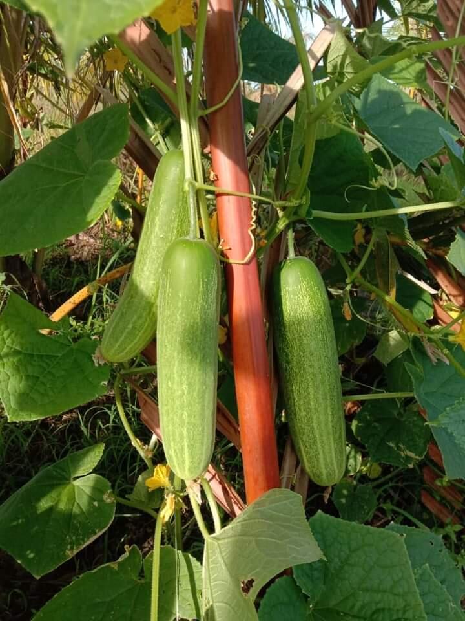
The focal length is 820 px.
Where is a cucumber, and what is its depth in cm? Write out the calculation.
Pixel: (188, 355)
Opposite edges: (186, 479), (190, 240)
Size in the image = sqrt((190 - 186)^2 + (479 - 240)^2) = 239 px
Real size ≈ 20.1 cm
Distance from the camera = focal length * real size / size in the image = 820 * 20.1 / 239 = 69.0 cm
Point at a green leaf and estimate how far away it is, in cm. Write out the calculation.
Pixel: (401, 121)
Opposite edges: (363, 92), (437, 151)
Size in the image = sqrt((437 - 363)^2 + (151 - 92)^2) = 95 px
Real size ≈ 9.4 cm
Distance from the camera = focal length * real size / size in the image = 820 * 9.4 / 95 = 81.1 cm
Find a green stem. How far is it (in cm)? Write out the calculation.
Pixel: (185, 131)
Opposite edges: (177, 30), (194, 238)
Size in the image = sqrt((194 - 177)^2 + (238 - 30)^2) = 209 px
Real size ≈ 17.6 cm
Distance from the camera = focal length * real size / size in the image = 820 * 17.6 / 209 = 69.1 cm
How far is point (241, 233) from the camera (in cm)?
73.7
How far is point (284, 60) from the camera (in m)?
0.94
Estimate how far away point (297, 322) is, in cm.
79.7
